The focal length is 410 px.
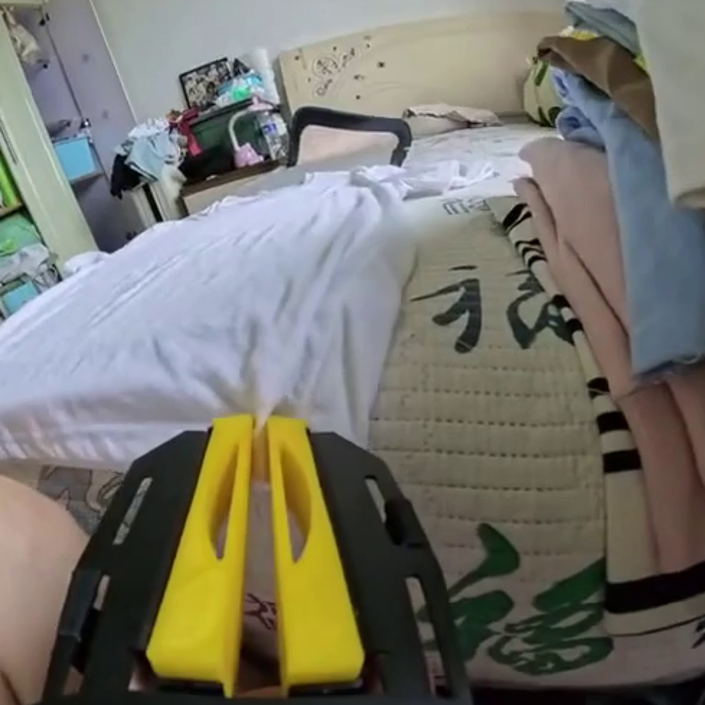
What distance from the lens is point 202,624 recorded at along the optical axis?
0.177 feet

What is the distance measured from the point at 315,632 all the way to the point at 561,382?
176mm

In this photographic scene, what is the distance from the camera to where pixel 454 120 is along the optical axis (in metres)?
1.87

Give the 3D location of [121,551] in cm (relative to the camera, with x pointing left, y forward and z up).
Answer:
(4.4, 6.4, -3.8)

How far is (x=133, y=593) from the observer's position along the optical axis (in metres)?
0.06

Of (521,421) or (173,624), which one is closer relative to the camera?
(173,624)

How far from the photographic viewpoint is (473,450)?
18.5cm

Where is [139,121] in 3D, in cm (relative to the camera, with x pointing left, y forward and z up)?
(143.0, 249.9, 175.5)

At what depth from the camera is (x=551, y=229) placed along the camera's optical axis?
0.914 feet

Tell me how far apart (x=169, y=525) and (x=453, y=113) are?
87.59 inches

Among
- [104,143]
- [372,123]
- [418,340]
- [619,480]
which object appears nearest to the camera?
[619,480]

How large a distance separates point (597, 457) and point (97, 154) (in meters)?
3.52

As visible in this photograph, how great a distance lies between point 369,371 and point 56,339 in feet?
1.05

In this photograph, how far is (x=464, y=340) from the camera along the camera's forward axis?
220 mm

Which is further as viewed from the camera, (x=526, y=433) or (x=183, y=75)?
(x=183, y=75)

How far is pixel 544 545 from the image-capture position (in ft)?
0.54

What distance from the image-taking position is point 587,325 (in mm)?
201

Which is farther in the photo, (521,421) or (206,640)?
(521,421)

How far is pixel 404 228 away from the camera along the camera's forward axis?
38.8 centimetres

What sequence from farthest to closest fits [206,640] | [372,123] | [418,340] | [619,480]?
[372,123]
[418,340]
[619,480]
[206,640]

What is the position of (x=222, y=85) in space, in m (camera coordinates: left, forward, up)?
(0.688, 2.163, 1.654)

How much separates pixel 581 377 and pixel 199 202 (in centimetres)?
237.6

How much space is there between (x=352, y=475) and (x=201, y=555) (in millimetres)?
41
